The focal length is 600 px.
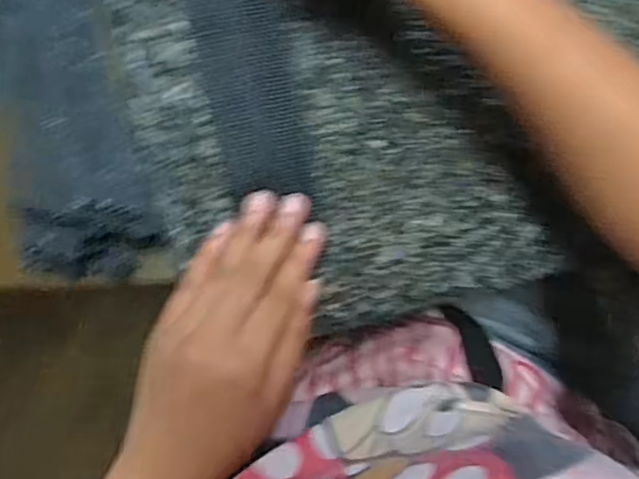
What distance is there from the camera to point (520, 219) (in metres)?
0.339

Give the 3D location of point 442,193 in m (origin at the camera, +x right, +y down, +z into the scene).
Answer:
(0.071, -0.027, 0.336)

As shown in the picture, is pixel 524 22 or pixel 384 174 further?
pixel 384 174

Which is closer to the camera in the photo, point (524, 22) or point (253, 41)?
point (524, 22)

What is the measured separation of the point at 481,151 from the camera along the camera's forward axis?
0.333 metres

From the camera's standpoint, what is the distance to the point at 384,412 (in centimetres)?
35.8

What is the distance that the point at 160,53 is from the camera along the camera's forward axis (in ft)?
1.076

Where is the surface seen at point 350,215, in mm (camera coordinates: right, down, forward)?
(18, -14, 336)

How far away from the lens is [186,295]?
0.319 meters

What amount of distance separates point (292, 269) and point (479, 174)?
0.390 ft

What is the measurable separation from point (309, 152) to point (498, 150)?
0.110 m

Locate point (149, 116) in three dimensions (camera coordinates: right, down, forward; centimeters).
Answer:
(-9.0, -6.7, 32.7)

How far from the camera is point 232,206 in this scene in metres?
0.334

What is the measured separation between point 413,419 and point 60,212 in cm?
22.5

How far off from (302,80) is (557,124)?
0.464 feet

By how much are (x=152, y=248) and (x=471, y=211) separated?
0.583ft

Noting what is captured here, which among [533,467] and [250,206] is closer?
[533,467]

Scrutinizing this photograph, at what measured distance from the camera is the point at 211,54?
0.331m

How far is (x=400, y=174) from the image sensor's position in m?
0.335

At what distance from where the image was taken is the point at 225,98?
0.333m

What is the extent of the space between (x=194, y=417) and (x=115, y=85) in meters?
0.173
